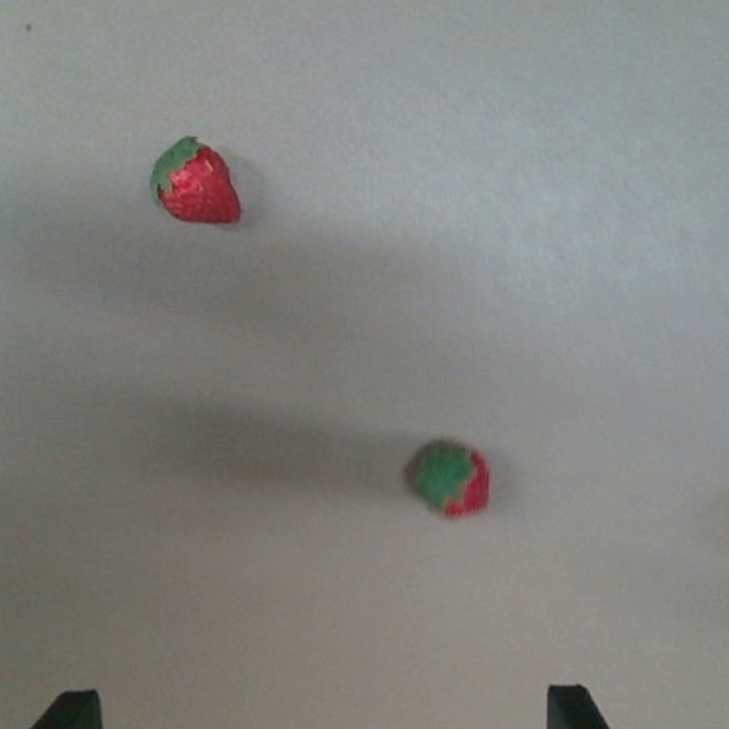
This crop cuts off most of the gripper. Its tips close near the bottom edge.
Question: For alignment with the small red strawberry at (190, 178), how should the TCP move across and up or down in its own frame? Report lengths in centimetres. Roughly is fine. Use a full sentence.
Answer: The lateral and vertical move bringing the gripper in line with the small red strawberry at (190, 178) is 6 centimeters left and 14 centimeters up.

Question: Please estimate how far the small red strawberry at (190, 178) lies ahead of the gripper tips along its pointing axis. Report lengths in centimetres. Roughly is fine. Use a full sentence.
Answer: Ignoring sideways offset, the small red strawberry at (190, 178) is ahead of the fingertips along the gripper's axis by 14 centimeters.

